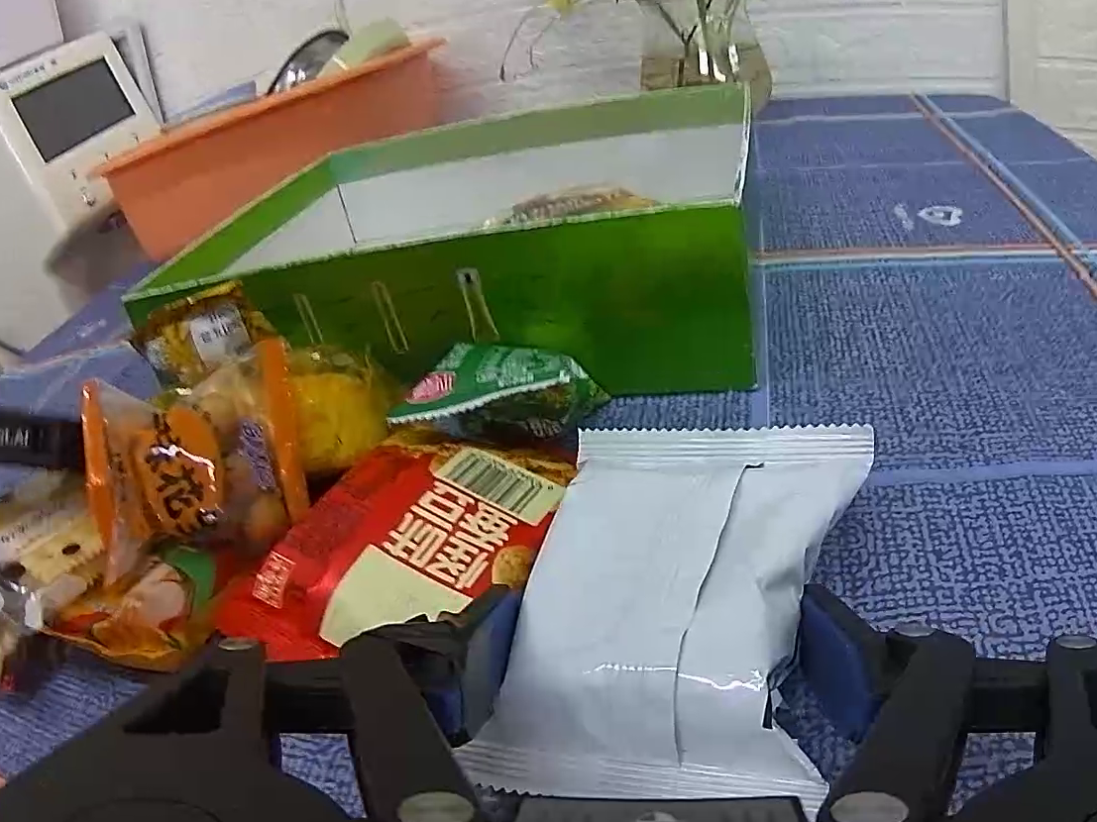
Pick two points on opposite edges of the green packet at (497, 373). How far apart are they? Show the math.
Actual span ≈ 2.6 cm
Opposite edges: (496, 430), (499, 343)
Apparent span = √((499 − 496)² + (430 − 343)²) = 87 px
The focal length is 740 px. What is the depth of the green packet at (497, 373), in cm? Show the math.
Depth = focal length × actual span / apparent span = 740 × 2.6 / 87 = 22.1 cm
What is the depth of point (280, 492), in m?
0.200
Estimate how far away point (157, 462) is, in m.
0.169
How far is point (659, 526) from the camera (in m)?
0.136
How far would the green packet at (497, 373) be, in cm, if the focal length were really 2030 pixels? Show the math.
Depth = focal length × actual span / apparent span = 2030 × 2.6 / 87 = 60.7 cm
